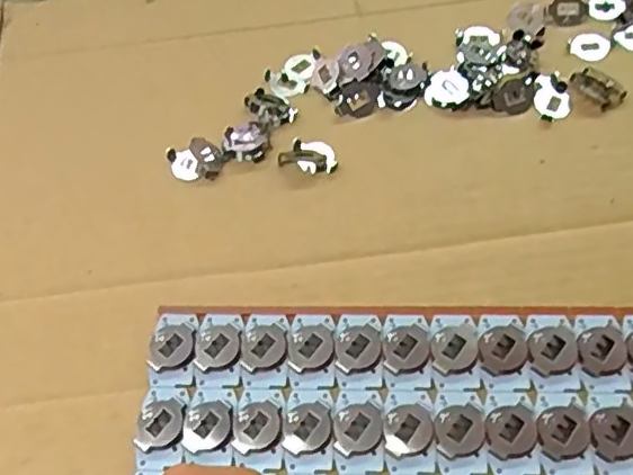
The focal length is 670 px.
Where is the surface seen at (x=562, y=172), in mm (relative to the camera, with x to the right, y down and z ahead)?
(109, -29, 298)

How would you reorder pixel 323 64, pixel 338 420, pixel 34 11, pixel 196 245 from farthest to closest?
pixel 34 11, pixel 323 64, pixel 196 245, pixel 338 420

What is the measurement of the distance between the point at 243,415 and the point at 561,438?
11.3cm

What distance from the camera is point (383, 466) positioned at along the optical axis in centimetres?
23.7

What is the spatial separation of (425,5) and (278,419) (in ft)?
0.76

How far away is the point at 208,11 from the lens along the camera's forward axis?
35.5 cm

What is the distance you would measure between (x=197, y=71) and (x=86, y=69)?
58 mm

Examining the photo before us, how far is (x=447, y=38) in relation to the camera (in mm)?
339

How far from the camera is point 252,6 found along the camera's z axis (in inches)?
14.13

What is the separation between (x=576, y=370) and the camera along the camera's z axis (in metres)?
0.25

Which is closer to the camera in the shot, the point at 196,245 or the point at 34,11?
the point at 196,245

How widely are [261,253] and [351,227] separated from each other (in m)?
0.04

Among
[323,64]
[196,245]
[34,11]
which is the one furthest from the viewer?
[34,11]

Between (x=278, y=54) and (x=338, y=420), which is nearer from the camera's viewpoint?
(x=338, y=420)

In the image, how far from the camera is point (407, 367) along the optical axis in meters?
0.25

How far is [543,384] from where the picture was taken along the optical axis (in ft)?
0.81

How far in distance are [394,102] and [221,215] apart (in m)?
0.10

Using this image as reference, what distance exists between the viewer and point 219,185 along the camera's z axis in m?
0.30

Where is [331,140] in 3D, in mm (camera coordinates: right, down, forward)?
(7, -45, 312)

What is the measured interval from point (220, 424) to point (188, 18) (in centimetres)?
21.7

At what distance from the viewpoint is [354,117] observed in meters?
0.32

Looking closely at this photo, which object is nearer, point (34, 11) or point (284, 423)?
point (284, 423)

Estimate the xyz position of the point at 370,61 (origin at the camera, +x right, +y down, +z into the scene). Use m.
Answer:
(0.026, -0.085, 0.326)
